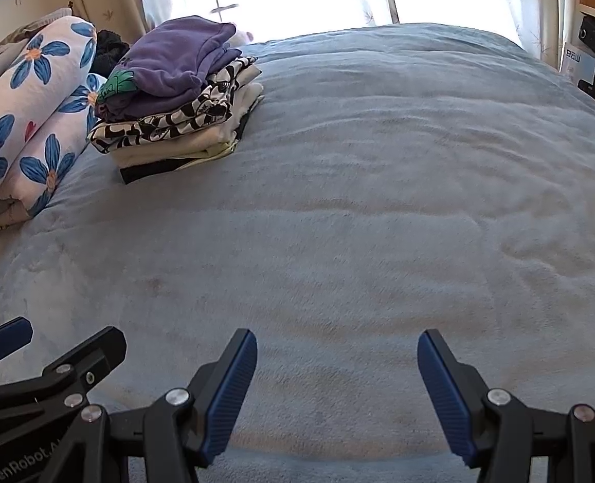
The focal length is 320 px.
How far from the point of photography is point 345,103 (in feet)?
1.925

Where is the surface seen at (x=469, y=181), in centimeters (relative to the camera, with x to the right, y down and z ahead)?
(23.3, -8.6, 38.1)

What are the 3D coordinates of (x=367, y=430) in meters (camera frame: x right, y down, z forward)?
(0.049, 0.142, 0.202)

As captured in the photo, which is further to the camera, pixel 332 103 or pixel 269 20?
pixel 269 20

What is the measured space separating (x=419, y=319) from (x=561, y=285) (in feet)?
0.544

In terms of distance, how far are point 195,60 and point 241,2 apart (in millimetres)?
989

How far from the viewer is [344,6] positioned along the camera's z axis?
104.9 centimetres

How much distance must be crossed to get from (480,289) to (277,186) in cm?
30.0

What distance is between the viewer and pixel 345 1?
1.027 metres

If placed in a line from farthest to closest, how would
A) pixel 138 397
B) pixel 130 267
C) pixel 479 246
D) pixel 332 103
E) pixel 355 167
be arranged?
pixel 332 103 > pixel 355 167 > pixel 130 267 > pixel 479 246 > pixel 138 397

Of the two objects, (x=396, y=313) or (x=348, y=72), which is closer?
(x=396, y=313)

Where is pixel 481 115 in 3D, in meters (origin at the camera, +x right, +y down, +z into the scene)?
(0.335, -0.243, 0.484)

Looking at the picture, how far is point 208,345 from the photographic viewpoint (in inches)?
11.41

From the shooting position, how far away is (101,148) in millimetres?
532

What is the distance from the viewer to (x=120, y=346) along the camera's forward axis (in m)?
0.136

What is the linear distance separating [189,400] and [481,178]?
0.438 meters

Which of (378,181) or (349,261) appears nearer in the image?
(349,261)

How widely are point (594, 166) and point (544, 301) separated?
13.05 inches

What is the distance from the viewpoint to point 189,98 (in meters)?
0.479

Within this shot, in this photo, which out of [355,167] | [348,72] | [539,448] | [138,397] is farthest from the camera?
[348,72]

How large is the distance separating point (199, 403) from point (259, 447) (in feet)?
0.578

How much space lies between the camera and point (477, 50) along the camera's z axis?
28.46 inches

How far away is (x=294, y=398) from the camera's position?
0.233m
